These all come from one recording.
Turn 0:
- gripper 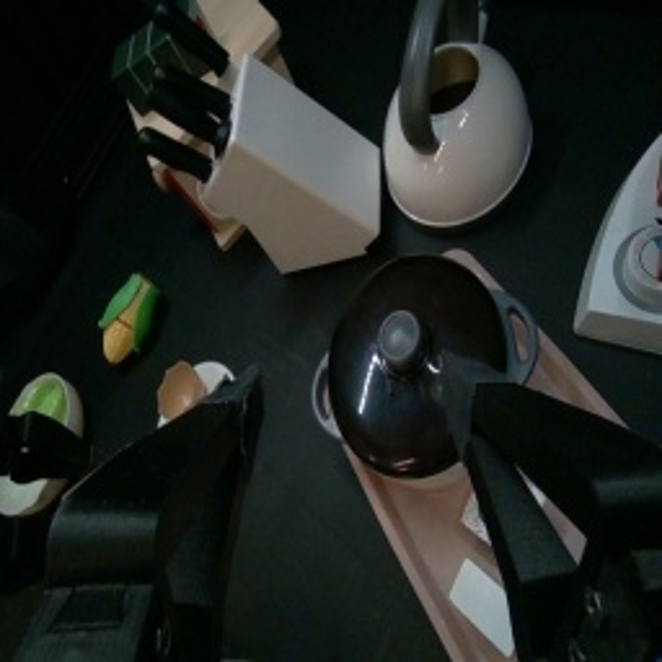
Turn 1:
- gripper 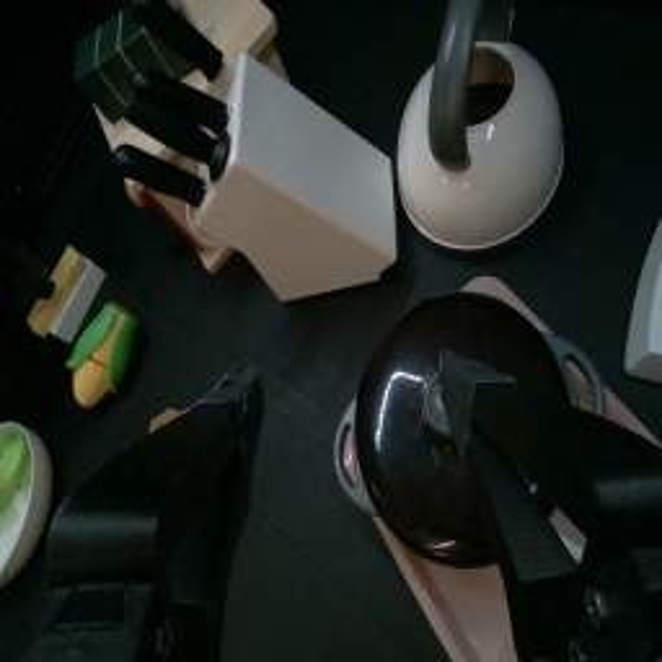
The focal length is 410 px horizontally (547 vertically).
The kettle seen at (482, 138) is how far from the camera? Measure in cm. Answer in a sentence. The kettle seen at (482, 138) sits 26.7cm from the camera.
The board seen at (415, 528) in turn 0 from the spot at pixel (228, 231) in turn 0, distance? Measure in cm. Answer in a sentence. Measured point to point, the board seen at (415, 528) in turn 0 and the spot at pixel (228, 231) in turn 0 are 31.6cm apart.
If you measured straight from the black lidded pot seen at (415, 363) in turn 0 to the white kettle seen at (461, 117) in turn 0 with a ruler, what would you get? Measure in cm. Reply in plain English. Straight-line distance, the black lidded pot seen at (415, 363) in turn 0 to the white kettle seen at (461, 117) in turn 0: 15.5cm.
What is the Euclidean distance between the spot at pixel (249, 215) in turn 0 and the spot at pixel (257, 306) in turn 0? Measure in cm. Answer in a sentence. The actual distance between the spot at pixel (249, 215) in turn 0 and the spot at pixel (257, 306) in turn 0 is close to 9.6cm.
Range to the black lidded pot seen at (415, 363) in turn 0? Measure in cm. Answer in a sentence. Looking through the camera, the black lidded pot seen at (415, 363) in turn 0 is about 24.0cm away.
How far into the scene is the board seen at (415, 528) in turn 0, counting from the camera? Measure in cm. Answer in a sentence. The z-distance from the camera to the board seen at (415, 528) in turn 0 is 29.0cm.
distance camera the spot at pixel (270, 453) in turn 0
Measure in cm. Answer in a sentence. Relative to the camera, the spot at pixel (270, 453) in turn 0 sits at a depth of 36.4cm.
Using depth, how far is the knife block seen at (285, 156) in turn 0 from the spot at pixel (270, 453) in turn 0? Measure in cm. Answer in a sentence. A string stretched from the knife block seen at (285, 156) in turn 0 to the spot at pixel (270, 453) in turn 0 would measure 19.2cm.
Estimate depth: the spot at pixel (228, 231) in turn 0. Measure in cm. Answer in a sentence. The distance between the lens and the spot at pixel (228, 231) in turn 0 is 46.8cm.
